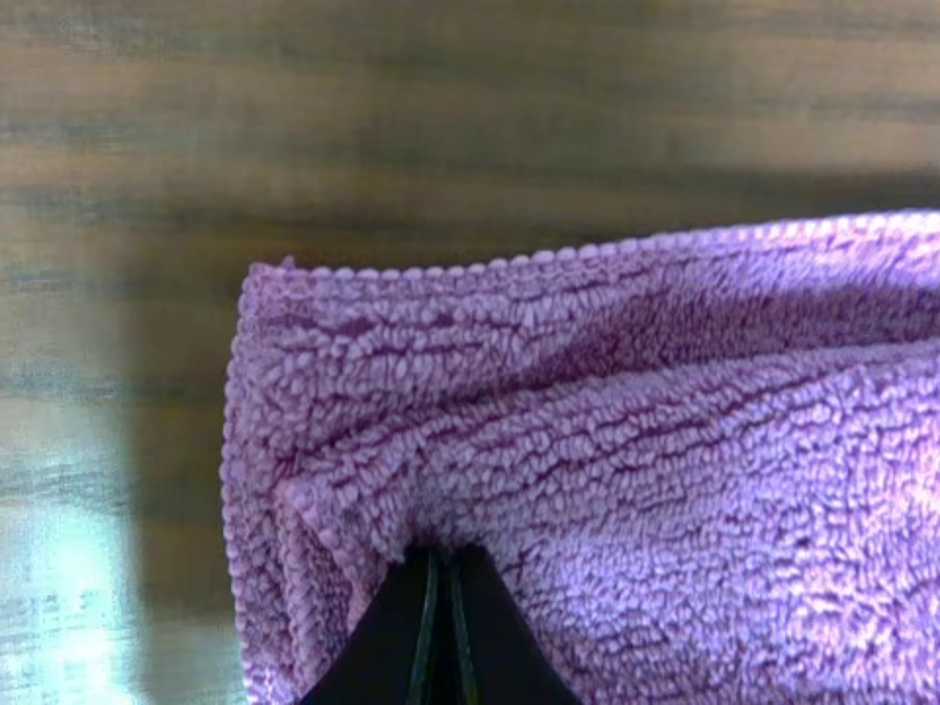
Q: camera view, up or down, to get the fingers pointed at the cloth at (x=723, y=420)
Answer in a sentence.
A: It has to go up to point at the cloth.
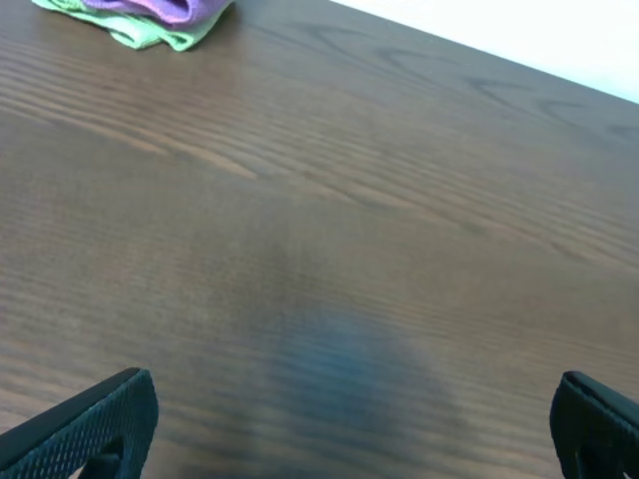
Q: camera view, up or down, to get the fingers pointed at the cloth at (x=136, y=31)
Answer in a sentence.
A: It has to go up to point at the cloth at (x=136, y=31).
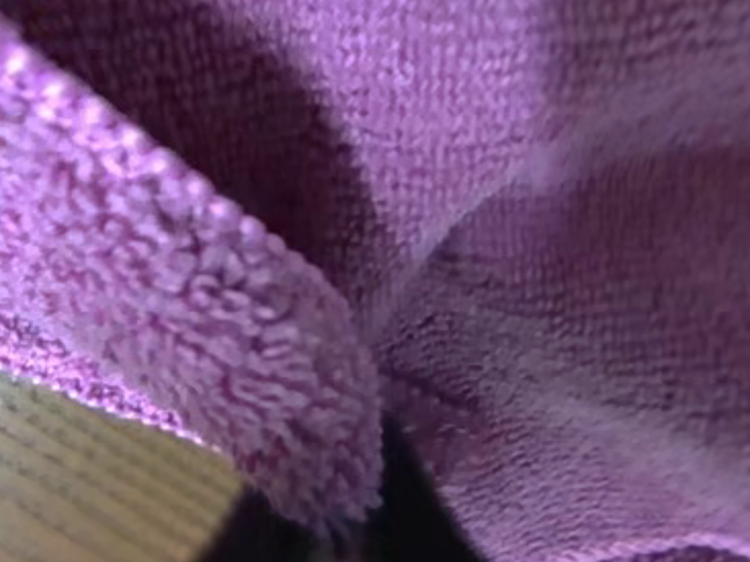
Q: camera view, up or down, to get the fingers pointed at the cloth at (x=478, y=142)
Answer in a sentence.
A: It has to go up to point at the cloth.
